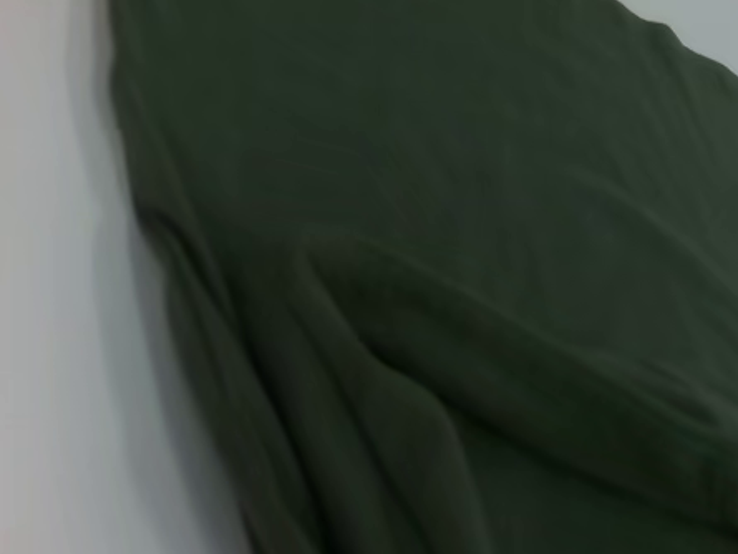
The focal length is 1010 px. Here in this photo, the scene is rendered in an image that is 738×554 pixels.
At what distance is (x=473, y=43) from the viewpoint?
43.9 centimetres

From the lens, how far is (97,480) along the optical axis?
0.208 m

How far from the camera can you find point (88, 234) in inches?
9.75

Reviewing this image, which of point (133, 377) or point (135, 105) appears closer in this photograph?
point (133, 377)

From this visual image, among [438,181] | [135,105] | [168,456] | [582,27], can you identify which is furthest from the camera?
[582,27]

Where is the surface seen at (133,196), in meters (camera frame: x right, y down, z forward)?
(-0.061, -0.021, 0.261)

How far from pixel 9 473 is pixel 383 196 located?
166 millimetres

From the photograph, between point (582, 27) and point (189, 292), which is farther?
point (582, 27)

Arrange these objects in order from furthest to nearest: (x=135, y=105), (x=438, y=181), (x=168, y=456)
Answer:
(x=438, y=181), (x=135, y=105), (x=168, y=456)

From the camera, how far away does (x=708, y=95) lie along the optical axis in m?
0.583

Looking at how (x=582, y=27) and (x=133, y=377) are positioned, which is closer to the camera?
(x=133, y=377)

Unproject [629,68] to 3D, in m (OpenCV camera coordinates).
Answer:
(0.134, -0.107, 0.532)

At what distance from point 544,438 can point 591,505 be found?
0.024 meters

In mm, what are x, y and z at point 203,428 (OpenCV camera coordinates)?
(-38, 35, 232)

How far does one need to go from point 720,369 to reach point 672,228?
7.7cm

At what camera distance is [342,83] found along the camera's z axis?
356 millimetres

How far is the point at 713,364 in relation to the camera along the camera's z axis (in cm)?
39.7

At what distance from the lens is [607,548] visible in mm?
291

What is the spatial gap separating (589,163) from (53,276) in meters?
0.269

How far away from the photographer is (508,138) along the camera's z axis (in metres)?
0.406

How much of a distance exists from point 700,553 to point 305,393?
147mm

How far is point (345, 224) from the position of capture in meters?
0.308

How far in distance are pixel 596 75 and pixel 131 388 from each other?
0.341m
